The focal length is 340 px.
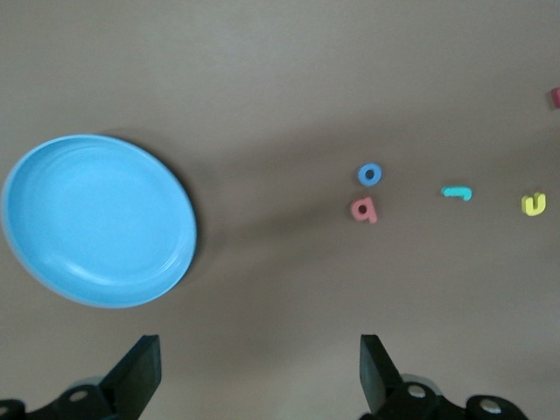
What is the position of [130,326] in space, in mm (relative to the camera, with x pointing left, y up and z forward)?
(194, -145, 431)

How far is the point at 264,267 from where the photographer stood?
41.1 centimetres

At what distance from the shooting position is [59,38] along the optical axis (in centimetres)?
32.0

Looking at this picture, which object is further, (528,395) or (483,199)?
(528,395)

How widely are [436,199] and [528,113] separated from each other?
0.425 feet

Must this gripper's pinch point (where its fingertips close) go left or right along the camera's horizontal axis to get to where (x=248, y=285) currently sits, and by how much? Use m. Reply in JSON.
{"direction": "left", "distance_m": 0.031}

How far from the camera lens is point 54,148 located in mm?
334

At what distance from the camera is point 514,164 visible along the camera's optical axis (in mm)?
382

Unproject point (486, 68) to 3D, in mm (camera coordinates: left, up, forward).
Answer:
(-210, 149, 346)

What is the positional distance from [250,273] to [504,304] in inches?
13.31

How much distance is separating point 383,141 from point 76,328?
17.31 inches

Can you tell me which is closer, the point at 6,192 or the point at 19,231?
the point at 6,192

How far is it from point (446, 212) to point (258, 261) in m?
0.23

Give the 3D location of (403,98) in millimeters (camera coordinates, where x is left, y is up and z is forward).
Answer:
(-126, 120, 352)

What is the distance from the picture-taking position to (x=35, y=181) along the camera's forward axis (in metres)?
0.35

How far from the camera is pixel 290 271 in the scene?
1.360 feet

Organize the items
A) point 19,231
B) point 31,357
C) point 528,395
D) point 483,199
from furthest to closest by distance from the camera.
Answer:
point 528,395 > point 31,357 > point 483,199 > point 19,231

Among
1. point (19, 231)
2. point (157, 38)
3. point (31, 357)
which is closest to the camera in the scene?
point (157, 38)

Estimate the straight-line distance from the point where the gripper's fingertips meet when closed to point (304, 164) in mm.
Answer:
240

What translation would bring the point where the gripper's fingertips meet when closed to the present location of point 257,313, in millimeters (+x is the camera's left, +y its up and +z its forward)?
(22, -65, 269)

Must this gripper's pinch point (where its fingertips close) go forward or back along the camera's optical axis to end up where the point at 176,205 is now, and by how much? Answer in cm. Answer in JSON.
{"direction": "forward", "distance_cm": 20.3}

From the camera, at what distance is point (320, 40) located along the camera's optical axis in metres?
0.33

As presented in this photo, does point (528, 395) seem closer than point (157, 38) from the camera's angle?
No

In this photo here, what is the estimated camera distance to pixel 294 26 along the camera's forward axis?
32.5 cm

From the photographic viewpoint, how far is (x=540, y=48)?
0.34 meters

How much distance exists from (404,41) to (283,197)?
0.20m

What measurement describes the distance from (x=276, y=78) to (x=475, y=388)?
0.51 m
